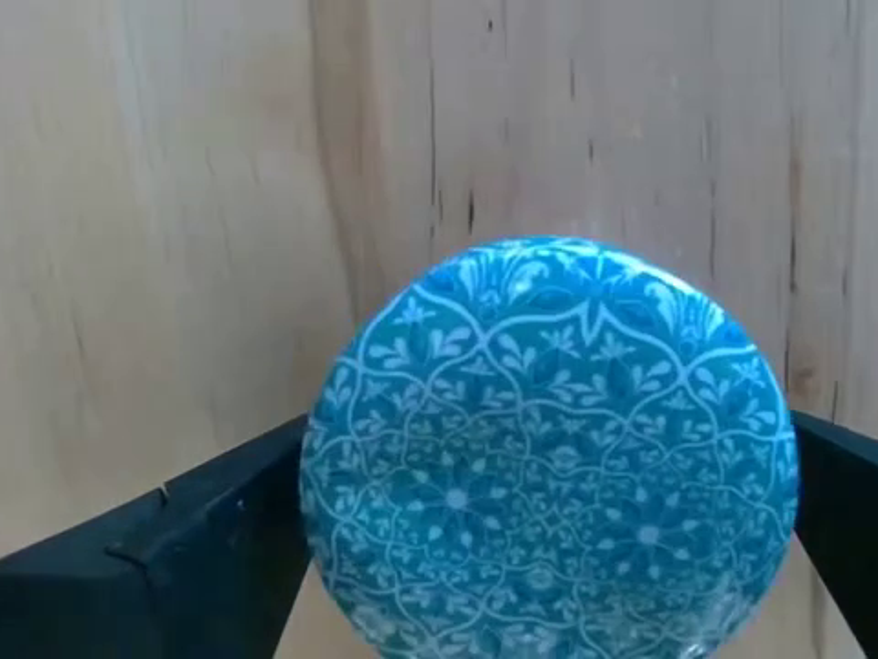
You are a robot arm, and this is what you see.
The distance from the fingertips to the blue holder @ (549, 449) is 4 cm.
